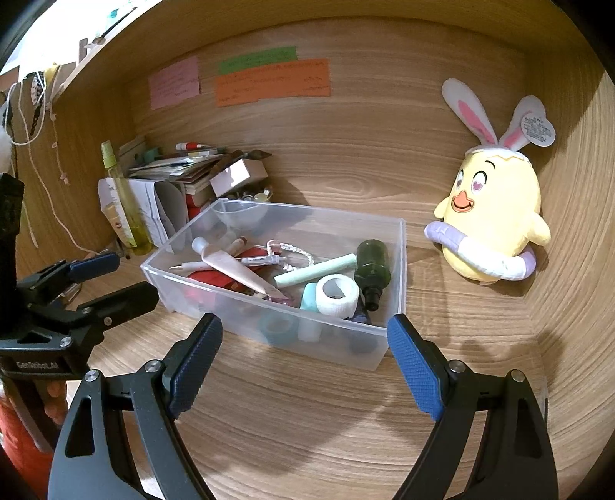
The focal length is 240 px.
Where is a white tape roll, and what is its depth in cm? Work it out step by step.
Position in the image: (336, 290)
Endpoints: (316, 291), (357, 299)
Apparent size = √((357 − 316)² + (299 − 291)²) = 42 px
Real size ≈ 3.8 cm
Depth = focal length × real size / apparent size = 240 × 3.8 / 42 = 21.7 cm
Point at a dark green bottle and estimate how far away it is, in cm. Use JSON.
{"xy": [372, 275], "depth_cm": 24.3}
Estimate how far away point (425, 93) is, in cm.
25.3
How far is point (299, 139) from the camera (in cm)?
35.9
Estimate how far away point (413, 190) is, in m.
0.354
